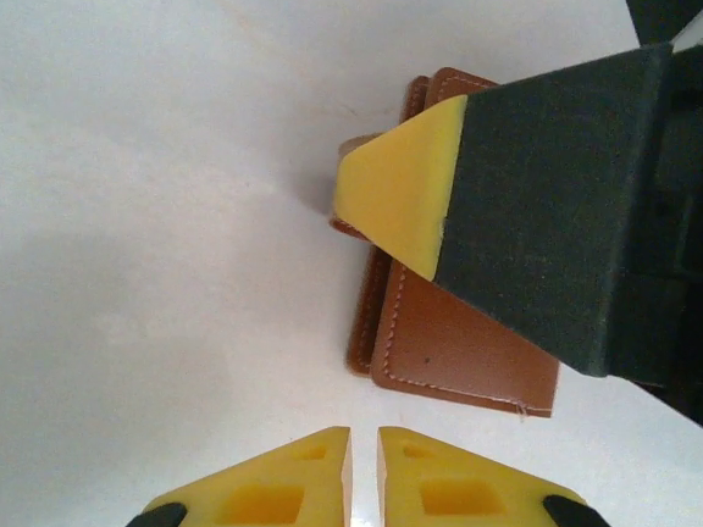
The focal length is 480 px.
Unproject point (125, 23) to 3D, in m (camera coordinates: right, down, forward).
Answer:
(-0.057, -0.060, 0.120)

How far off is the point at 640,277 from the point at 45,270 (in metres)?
0.122

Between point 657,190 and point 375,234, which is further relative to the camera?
point 375,234

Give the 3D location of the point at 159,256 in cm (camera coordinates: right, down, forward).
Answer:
(-4.9, -0.2, 12.3)

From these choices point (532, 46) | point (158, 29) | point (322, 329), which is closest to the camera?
point (158, 29)

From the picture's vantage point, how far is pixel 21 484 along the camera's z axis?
4.21 inches

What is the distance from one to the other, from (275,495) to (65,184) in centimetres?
8.8

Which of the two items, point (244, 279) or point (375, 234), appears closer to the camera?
point (375, 234)

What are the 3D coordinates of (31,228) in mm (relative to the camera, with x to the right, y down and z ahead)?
(-73, -8, 109)

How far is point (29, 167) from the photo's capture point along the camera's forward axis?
0.110 m

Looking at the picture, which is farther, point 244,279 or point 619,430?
point 619,430

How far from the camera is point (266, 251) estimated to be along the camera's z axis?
0.453 ft

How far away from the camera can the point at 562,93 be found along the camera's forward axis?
0.079 meters

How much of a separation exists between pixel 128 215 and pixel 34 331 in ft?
0.111

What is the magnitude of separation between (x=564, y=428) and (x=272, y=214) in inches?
6.22

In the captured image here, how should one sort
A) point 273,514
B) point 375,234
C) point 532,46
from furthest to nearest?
point 532,46 > point 375,234 > point 273,514

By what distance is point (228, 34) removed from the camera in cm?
13.4

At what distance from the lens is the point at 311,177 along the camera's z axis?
14.6cm

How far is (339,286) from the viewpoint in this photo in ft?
0.492

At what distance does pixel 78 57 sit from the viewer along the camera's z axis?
115 mm

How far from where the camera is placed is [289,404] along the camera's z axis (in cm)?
14.0

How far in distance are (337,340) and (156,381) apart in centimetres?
5.3
